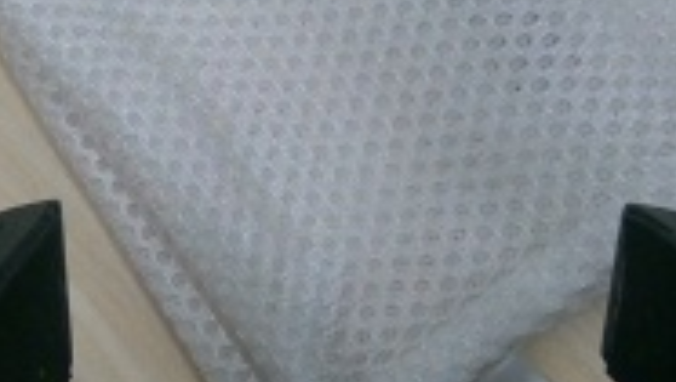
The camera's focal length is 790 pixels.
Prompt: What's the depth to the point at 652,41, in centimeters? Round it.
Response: About 15 cm

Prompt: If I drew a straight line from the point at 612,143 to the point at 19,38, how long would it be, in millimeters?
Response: About 111 mm

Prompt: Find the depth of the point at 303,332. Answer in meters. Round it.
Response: About 0.14 m

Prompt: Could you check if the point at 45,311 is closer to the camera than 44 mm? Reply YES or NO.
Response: NO

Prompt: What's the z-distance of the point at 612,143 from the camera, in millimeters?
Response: About 143 mm

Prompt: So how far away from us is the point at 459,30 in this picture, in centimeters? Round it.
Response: About 15 cm

